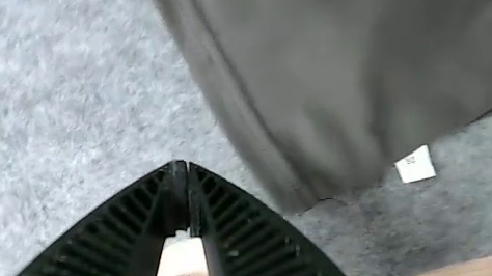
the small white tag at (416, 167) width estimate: 0.016m
